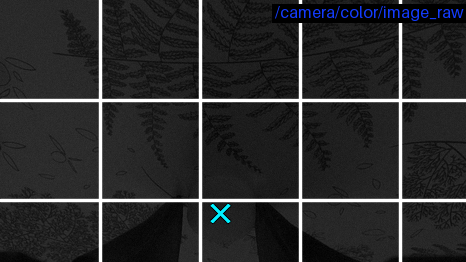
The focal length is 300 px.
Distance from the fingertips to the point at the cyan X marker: 0.4 inches.
